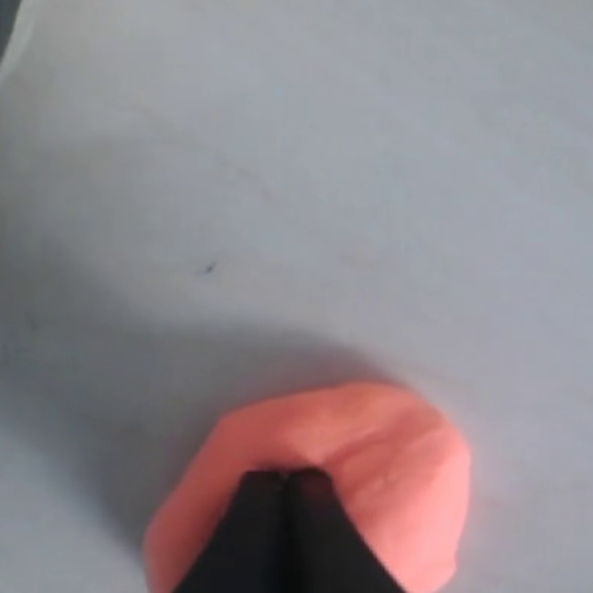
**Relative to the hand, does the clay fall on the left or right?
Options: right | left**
right

